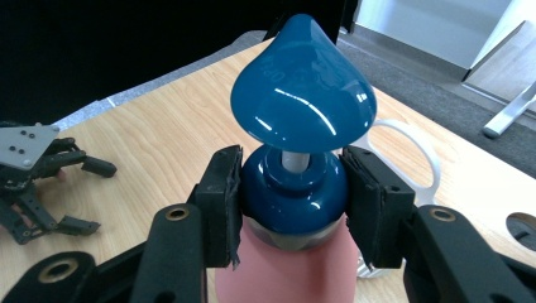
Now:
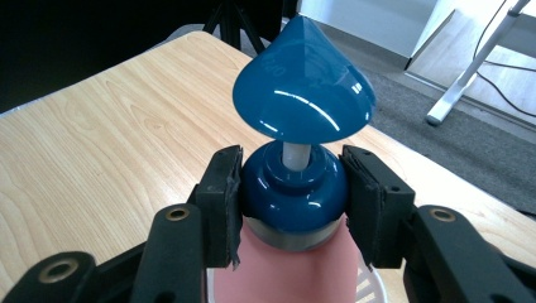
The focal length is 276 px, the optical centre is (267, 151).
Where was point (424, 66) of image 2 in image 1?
[484, 78]
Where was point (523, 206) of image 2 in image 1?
out of view
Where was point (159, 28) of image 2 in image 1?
[228, 33]
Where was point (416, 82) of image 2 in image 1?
[474, 94]
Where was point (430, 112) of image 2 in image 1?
[488, 125]
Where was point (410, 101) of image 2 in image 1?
[466, 112]
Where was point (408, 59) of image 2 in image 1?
[467, 71]
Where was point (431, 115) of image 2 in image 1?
[489, 127]
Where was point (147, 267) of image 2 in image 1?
on the gripper
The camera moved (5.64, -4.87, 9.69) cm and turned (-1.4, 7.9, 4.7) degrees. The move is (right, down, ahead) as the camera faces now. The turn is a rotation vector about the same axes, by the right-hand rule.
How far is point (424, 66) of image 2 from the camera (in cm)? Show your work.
Match in image 1: (484, 78)
Lens distortion: small
With the camera's turn undone = (484, 78) rotated by (1.4, -7.9, -4.7) degrees = (423, 63)
Shift in y = 63 − 66 = -3 px, too small to triangulate
Depth ≈ 150.4 cm
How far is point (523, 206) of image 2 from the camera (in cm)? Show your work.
Match in image 1: out of view, so can't triangulate
Depth ≈ 102.4 cm
